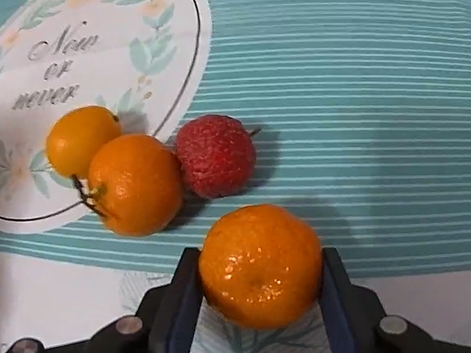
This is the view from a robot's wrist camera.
[request] Moving leftward in the image from the small orange at x=75, y=138, is the gripper heading away from or toward the red fruit at x=214, y=148?
[reply] Away from.
[request] Which way should I push the small orange at x=75, y=138 to get it farther from the red fruit at x=214, y=148: left or right, from the camera's view?
[reply] Left.
